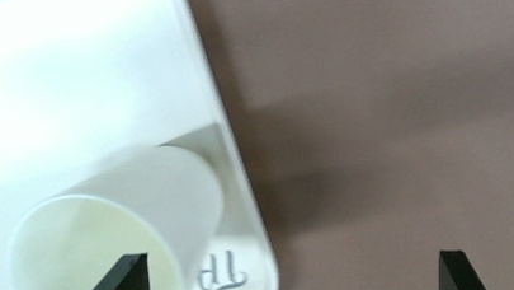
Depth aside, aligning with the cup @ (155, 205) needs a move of 6.3 cm to the left and 0.0 cm up.
